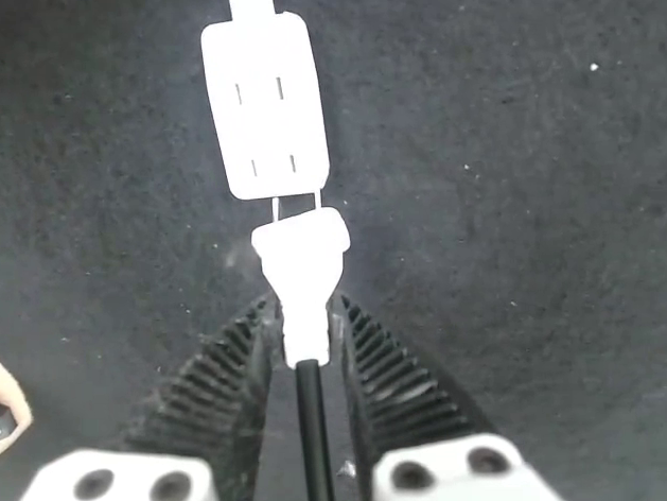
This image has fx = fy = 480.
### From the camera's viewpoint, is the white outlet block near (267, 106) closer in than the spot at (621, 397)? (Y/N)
Y

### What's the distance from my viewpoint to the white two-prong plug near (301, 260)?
4.8 in

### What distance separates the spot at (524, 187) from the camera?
6.4 in

